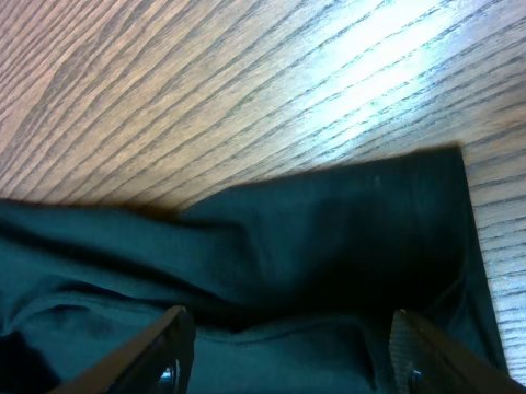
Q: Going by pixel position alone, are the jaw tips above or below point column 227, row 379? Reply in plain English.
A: The jaw tips appear above point column 227, row 379 in the picture.
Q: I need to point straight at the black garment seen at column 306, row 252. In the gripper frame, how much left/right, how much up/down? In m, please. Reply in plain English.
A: It's 0.007m to the right and 0.028m down.
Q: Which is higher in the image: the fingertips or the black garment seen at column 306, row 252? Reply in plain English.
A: The black garment seen at column 306, row 252 is higher in the image.
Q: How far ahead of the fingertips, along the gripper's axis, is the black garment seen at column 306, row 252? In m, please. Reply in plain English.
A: That'd be 0.078m.
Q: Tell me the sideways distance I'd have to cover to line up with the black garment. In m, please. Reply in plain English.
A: My estimate is 0.007m to the right.
